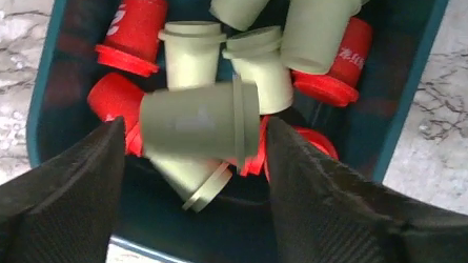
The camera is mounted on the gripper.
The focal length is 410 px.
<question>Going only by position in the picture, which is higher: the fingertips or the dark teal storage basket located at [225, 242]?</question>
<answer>the fingertips</answer>
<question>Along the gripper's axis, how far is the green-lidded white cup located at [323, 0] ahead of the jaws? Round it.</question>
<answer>around 7 cm</answer>
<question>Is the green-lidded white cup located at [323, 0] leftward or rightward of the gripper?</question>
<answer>right</answer>
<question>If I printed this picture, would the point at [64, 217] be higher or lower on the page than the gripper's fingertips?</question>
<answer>lower</answer>
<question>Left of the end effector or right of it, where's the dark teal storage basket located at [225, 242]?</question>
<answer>right</answer>
